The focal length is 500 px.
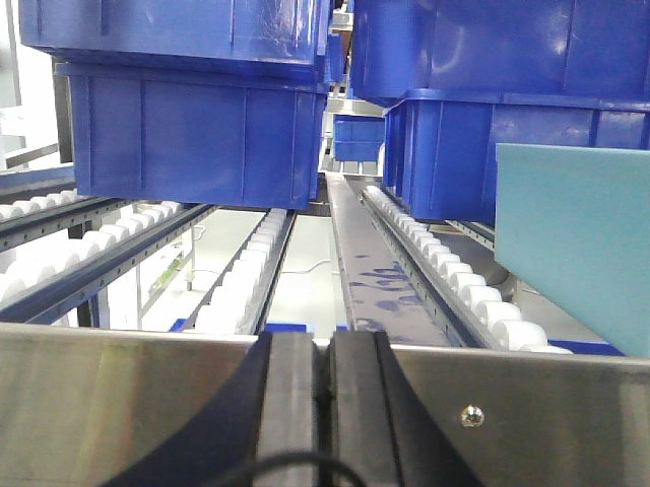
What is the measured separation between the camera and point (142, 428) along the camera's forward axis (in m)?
0.193

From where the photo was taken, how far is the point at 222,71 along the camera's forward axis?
1.934ft

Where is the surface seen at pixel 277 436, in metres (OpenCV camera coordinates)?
(-0.006, 0.035, 0.081)

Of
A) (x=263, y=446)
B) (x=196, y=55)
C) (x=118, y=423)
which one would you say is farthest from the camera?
(x=196, y=55)

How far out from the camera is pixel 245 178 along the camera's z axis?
0.681 m

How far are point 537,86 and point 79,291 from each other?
2.001 ft

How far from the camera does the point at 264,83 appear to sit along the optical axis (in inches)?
24.66

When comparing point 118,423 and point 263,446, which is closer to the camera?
point 263,446

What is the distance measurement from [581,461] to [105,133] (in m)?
0.633

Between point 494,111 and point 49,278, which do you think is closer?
point 49,278

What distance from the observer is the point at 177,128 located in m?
0.654

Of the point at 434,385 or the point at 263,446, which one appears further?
the point at 434,385

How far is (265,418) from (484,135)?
597 mm

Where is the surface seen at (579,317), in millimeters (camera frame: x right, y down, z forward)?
(170, 61, 322)

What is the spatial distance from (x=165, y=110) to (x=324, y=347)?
1.983ft

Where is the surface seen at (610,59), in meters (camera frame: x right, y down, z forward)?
(0.405, -0.221, 0.687)

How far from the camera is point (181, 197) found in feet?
2.237

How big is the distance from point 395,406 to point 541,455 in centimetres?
14.1

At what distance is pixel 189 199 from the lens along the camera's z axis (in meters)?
0.682

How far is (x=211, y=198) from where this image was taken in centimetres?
67.9

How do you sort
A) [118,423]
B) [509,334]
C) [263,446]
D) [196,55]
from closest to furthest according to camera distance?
[263,446]
[118,423]
[509,334]
[196,55]

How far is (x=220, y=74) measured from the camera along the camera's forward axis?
604mm

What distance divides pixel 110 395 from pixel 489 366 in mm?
147
